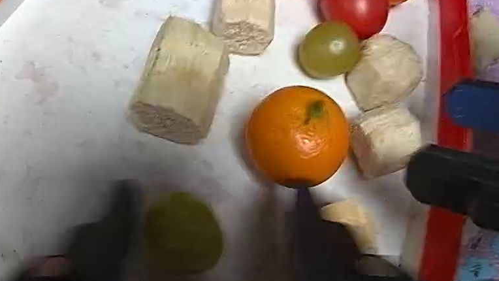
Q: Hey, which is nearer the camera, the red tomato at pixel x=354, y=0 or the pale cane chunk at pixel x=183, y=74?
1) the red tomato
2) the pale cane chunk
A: 2
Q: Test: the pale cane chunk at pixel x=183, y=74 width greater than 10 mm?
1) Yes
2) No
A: 1
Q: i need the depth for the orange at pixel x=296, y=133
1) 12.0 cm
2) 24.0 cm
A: 1
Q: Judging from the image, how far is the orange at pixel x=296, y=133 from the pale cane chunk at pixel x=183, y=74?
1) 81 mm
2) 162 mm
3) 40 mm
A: 3
